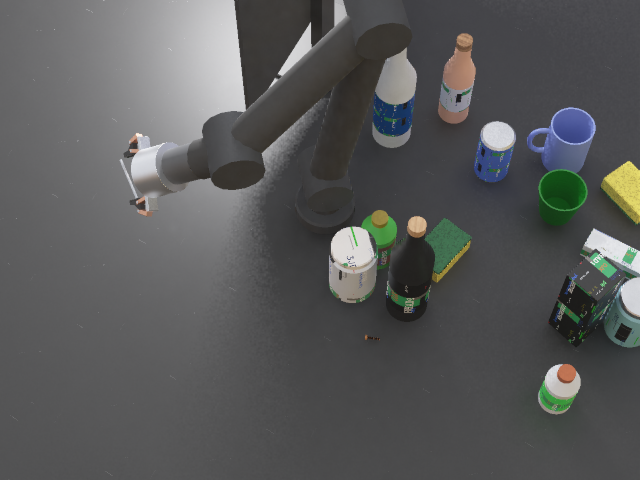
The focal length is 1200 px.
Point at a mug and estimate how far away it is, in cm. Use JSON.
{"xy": [570, 131], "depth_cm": 232.3}
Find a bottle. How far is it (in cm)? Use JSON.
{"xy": [382, 235], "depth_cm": 213.4}
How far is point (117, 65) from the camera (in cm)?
245.0
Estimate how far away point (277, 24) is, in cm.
219.4
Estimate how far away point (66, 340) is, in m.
2.165
